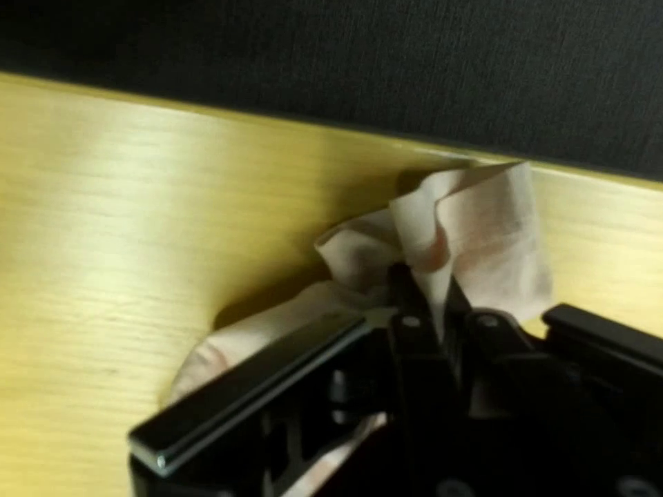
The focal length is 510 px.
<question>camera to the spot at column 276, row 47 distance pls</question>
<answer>about 34.8 inches</answer>
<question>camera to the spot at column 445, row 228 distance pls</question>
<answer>about 7.3 inches</answer>
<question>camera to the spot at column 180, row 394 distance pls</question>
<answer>about 7.8 inches</answer>
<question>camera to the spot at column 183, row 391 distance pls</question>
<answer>about 7.8 inches</answer>
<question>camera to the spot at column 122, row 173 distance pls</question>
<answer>about 6.9 inches</answer>
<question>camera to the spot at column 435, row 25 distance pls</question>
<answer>about 34.7 inches</answer>
